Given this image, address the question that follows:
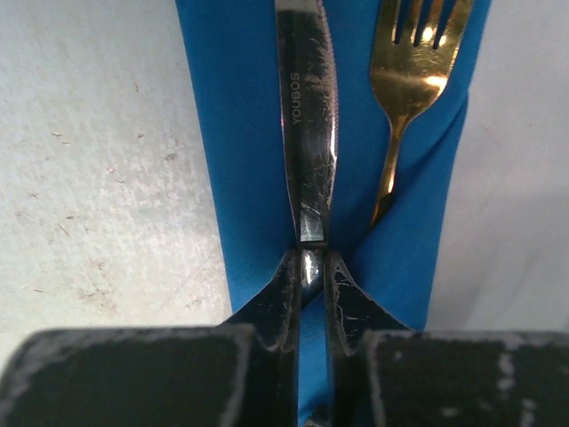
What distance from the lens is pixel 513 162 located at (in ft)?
0.484

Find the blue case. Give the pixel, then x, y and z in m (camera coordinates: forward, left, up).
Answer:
[226, 133], at (0.128, 0.019, 0.026)

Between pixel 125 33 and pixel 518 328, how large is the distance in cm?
23.6

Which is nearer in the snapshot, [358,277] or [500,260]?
[358,277]

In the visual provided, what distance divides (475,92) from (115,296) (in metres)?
0.163

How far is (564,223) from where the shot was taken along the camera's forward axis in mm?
168

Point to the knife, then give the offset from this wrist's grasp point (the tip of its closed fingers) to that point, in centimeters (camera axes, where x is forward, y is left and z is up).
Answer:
[307, 116], offset (-3.6, 0.6, 4.7)

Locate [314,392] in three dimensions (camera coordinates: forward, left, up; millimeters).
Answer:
(70, -6, -33)

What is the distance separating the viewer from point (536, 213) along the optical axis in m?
0.163

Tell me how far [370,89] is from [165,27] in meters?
0.064

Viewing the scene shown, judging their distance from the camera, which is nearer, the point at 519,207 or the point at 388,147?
the point at 388,147

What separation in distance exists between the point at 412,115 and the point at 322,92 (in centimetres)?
3.3

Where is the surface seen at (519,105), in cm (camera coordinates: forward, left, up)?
(13.5, -8.8, 4.1)

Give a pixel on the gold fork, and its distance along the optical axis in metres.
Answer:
[414, 63], 0.115 metres

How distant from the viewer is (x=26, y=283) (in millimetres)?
158

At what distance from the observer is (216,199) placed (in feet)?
0.463

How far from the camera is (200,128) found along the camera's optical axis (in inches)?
5.07

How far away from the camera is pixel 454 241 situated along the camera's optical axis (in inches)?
6.60

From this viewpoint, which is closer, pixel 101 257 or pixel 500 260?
pixel 101 257

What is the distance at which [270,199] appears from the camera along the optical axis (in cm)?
14.0
